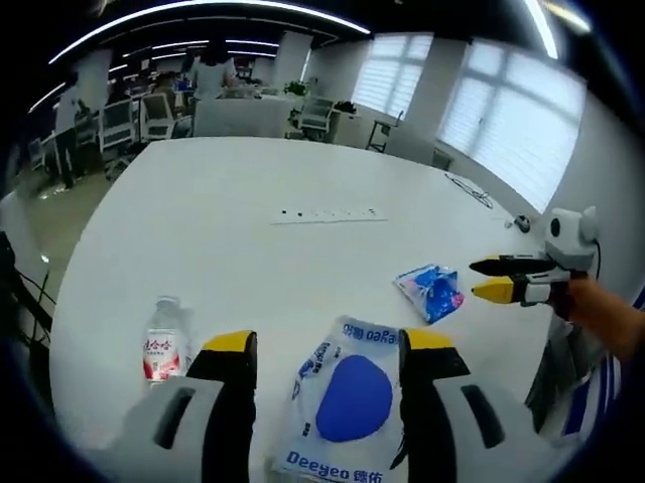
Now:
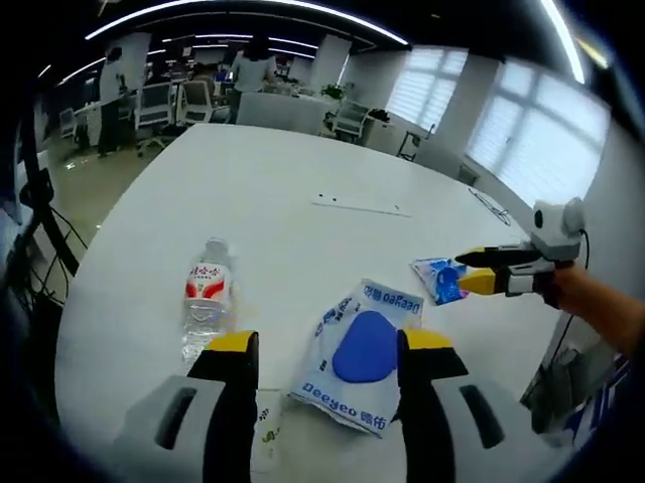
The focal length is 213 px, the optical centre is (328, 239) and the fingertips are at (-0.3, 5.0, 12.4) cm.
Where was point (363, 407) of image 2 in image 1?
[356, 465]
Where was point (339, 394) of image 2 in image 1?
[328, 458]
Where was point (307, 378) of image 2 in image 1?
[291, 447]
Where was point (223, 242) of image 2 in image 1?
[174, 300]
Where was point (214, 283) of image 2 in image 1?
[167, 360]
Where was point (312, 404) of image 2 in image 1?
[300, 475]
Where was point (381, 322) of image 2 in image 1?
[367, 366]
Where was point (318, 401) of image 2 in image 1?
[306, 472]
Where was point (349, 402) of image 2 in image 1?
[340, 464]
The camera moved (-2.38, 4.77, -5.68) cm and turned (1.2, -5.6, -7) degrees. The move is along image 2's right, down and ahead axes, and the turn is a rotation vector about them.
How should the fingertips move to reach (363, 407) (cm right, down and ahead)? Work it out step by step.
Same point in image 1: (356, 465)
Lens distortion: too large to triangulate
Depth: about 15.9 cm
Right of the camera: about 3.5 cm
Down from the camera: about 16.5 cm
Offset = (right, down, depth) - fingertips = (3.5, 16.5, 15.9) - (-0.3, 5.0, 12.4) = (3.8, 11.5, 3.5) cm
Between the fingers? no
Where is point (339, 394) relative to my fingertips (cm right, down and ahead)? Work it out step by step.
Same point in image 1: (328, 458)
Lens distortion: too large to triangulate
Depth: about 16.8 cm
Right of the camera: about 1.1 cm
Down from the camera: about 15.3 cm
Offset = (right, down, depth) - fingertips = (1.1, 15.3, 16.8) - (-0.3, 5.0, 12.4) = (1.4, 10.3, 4.4) cm
Between the fingers? no
